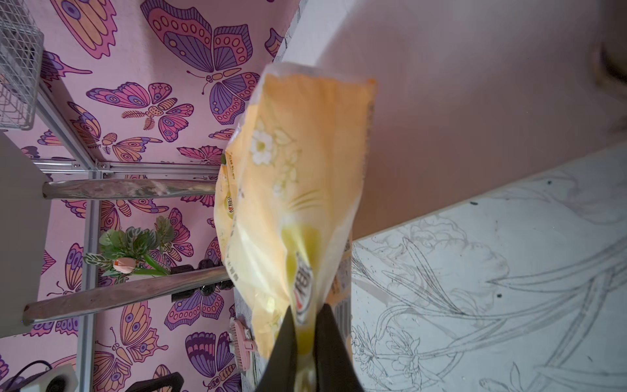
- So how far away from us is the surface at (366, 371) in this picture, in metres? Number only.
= 0.237
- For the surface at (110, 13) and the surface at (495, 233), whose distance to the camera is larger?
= surface at (110, 13)
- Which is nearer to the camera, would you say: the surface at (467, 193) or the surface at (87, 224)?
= surface at (467, 193)
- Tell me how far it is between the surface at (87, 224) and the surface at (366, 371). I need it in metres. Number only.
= 0.848
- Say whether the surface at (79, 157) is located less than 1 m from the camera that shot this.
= Yes
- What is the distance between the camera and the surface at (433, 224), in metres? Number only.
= 0.173
